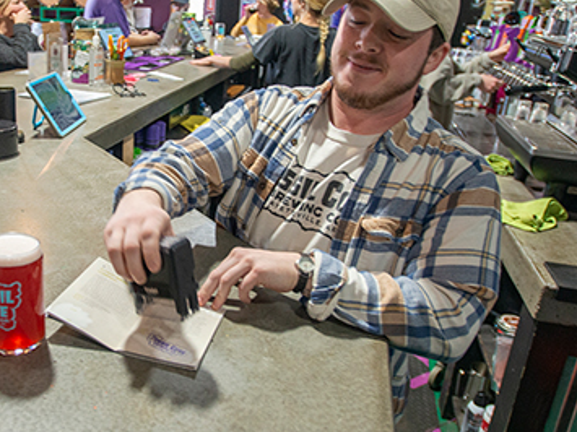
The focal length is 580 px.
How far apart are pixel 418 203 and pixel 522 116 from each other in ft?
5.71

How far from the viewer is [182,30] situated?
229 inches

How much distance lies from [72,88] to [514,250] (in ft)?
8.69

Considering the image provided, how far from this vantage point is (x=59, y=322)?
1.09 m

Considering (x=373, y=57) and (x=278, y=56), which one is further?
(x=278, y=56)

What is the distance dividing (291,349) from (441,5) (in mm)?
897

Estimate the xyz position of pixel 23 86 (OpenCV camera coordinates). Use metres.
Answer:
(-1.69, -0.83, 3.43)

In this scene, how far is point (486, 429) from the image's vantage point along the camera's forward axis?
7.53ft

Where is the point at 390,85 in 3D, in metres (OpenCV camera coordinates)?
(0.23, -0.32, 1.49)

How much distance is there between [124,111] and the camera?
2.96 m

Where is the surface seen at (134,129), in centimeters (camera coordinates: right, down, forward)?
(-82, -46, 298)

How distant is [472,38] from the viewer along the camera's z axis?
6.47 m

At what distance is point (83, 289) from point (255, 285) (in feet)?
1.18

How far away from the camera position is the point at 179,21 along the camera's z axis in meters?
5.59

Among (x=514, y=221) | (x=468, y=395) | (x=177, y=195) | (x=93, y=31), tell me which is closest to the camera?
(x=177, y=195)

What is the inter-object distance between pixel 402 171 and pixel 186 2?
6656 mm

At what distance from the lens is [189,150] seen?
61.0 inches

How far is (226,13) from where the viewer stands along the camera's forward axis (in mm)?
8014

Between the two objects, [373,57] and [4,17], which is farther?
[4,17]

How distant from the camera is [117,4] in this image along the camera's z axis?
5324 millimetres

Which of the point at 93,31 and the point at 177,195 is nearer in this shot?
the point at 177,195

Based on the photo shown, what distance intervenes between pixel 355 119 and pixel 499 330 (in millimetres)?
1253

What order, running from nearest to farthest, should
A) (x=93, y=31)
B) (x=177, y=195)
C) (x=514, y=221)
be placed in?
(x=177, y=195), (x=514, y=221), (x=93, y=31)
